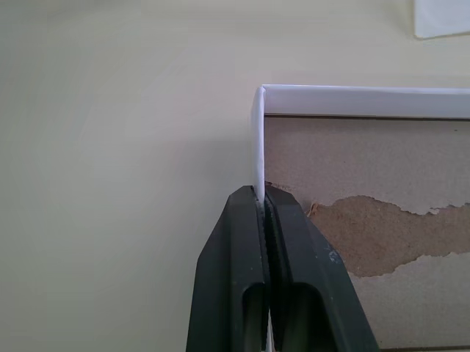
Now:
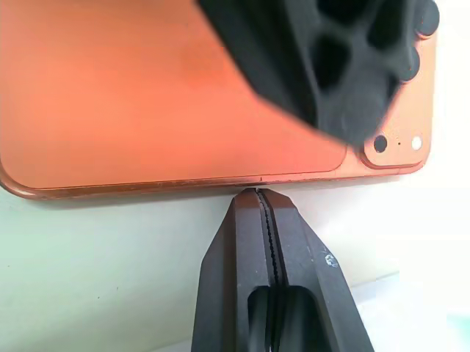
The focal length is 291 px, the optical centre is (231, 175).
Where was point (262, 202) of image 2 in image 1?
on the gripper
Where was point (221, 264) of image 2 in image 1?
on the gripper
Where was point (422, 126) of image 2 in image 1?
out of view
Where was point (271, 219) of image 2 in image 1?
on the gripper
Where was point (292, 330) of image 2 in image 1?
on the gripper
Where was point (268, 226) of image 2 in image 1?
on the gripper
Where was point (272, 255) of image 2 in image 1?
on the gripper
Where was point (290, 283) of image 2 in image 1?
on the gripper
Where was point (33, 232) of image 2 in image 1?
out of view
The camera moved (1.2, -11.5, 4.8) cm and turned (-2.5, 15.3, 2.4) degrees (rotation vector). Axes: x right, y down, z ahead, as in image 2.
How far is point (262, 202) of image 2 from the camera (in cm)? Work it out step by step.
Same point in image 1: it moves with the camera, so can't triangulate
Depth: about 8.1 cm
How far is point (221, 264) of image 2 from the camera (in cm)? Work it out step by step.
Same point in image 1: it moves with the camera, so can't triangulate
Depth: about 6.4 cm
